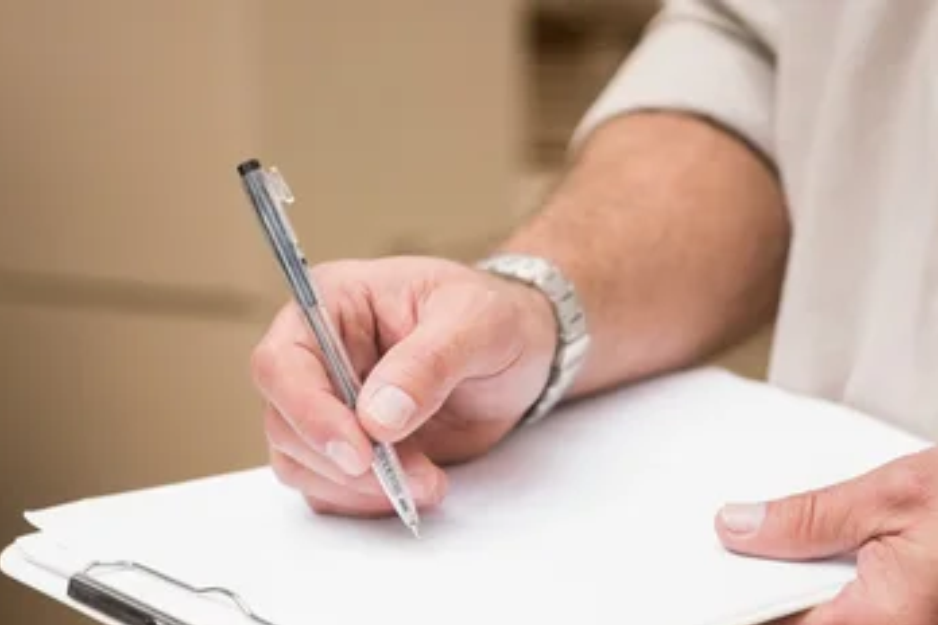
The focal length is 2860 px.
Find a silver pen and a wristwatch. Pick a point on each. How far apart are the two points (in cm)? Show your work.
Silver pen: at (319, 319), depth ≈ 102.5 cm
Wristwatch: at (564, 316), depth ≈ 110.7 cm
Gap in the image plane ≈ 9.3 cm
Depth gap = 110.7 - 102.5 = 8.2 cm
Straight-line distance = √(gap in the image plane² + depth gap²) = √(9.3² + 8.2²) = 12.4 cm
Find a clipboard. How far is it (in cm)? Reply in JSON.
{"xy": [483, 564], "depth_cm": 100.3}
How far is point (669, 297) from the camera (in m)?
1.172
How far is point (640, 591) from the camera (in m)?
0.978
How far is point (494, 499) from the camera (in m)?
1.059
